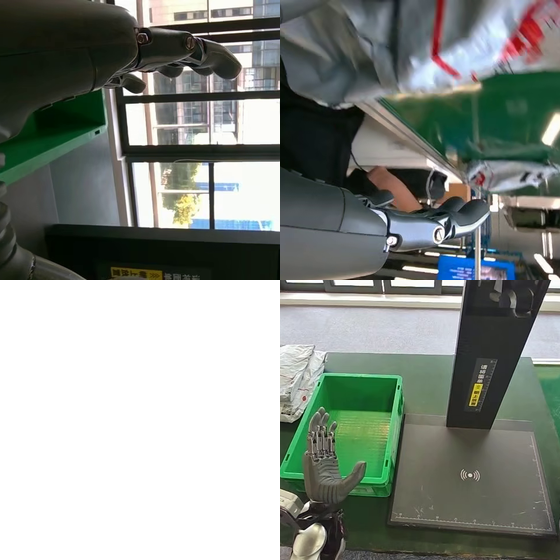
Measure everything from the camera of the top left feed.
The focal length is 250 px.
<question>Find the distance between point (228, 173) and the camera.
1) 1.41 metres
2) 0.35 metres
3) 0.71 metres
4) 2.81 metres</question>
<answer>4</answer>
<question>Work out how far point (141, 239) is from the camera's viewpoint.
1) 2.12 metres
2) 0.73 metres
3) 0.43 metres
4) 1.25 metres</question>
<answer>3</answer>
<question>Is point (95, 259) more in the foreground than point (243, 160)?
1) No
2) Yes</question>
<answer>2</answer>
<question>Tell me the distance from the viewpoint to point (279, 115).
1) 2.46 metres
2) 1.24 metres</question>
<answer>1</answer>
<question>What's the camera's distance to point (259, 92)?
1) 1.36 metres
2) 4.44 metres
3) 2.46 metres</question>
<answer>3</answer>
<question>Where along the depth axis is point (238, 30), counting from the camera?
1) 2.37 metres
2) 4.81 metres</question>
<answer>1</answer>
